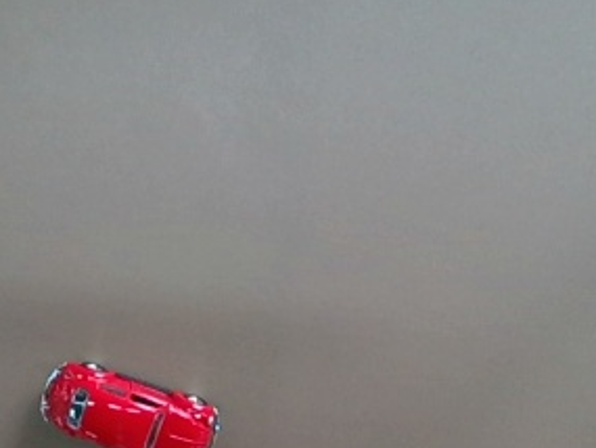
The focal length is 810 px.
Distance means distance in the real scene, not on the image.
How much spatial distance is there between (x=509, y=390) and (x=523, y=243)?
9.6 cm

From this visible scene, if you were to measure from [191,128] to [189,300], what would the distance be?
106 mm

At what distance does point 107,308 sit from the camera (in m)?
0.501

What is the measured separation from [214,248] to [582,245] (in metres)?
0.235

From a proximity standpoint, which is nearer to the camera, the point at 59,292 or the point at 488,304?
the point at 59,292

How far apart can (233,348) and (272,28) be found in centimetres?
19.7

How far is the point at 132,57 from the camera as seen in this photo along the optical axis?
49.5 centimetres

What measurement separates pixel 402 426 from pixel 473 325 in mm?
80

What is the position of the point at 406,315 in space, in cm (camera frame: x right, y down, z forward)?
(6.8, 6.0, 53.5)

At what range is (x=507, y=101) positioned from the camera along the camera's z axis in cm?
53.7

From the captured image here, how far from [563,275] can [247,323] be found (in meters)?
0.205

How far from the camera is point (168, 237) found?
1.656ft

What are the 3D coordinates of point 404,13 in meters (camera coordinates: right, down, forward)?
(0.061, -0.124, 0.522)

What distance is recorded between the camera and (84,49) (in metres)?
0.489

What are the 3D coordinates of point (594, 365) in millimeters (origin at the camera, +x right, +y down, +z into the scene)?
(193, 94, 559)

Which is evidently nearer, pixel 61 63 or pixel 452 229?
pixel 61 63

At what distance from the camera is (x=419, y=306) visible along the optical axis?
1.757 ft

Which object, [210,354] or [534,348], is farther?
[534,348]

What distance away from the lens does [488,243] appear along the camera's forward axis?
54.1cm

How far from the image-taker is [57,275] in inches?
19.44

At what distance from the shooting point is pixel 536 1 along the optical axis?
53.6 centimetres
